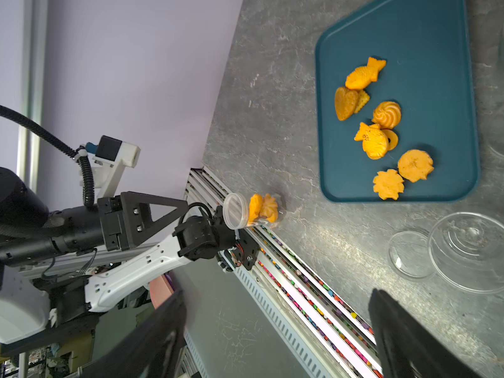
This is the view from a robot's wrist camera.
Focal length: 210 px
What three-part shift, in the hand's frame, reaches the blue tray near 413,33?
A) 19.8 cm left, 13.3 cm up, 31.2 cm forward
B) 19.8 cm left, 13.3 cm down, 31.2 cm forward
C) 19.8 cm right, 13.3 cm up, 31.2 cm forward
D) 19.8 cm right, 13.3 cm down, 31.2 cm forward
C
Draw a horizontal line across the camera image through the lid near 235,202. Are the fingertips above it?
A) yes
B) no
B
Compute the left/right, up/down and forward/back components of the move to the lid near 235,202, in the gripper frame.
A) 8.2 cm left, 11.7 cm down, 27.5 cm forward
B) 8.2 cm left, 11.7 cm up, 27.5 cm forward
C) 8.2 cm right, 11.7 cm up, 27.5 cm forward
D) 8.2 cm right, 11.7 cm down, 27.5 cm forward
A
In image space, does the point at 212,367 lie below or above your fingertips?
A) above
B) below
B
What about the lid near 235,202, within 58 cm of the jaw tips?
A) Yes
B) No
A
